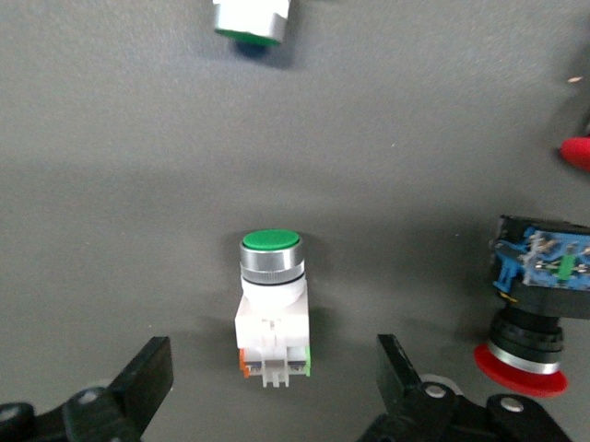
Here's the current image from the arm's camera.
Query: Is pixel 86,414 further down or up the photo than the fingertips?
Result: Down.
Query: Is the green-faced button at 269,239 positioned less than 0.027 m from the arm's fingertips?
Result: No.
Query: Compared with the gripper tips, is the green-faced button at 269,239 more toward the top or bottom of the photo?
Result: Top.
